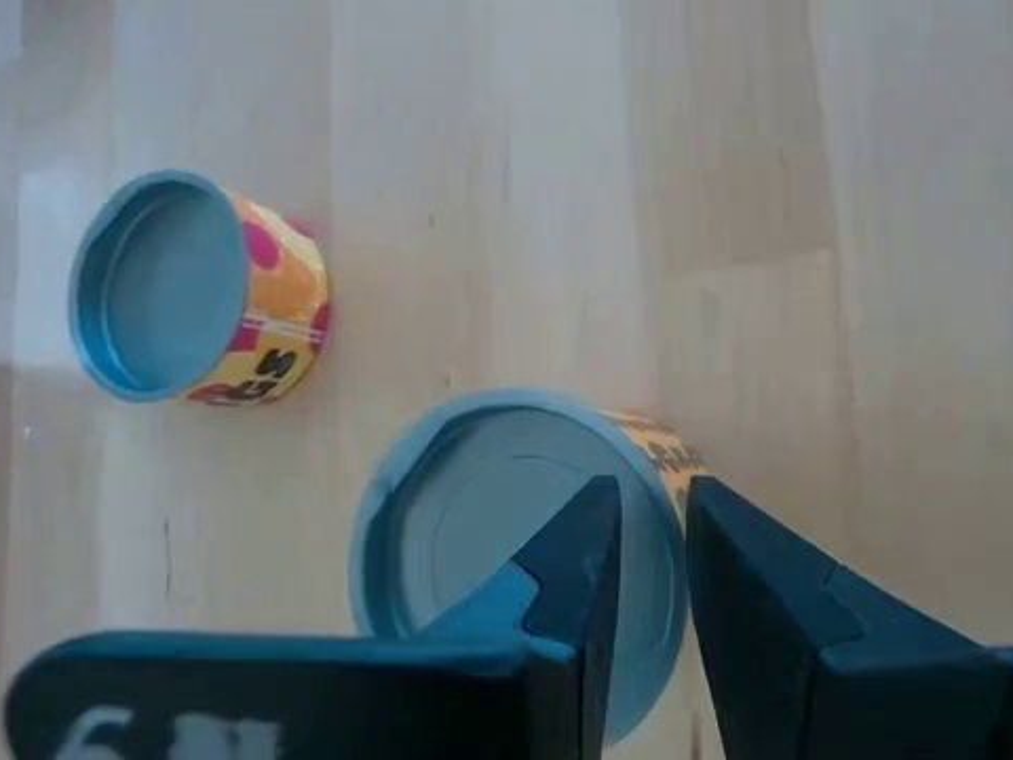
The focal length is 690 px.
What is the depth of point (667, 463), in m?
0.135
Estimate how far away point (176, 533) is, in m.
0.216
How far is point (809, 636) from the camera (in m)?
0.060
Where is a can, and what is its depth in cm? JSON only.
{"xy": [197, 277], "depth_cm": 18.4}
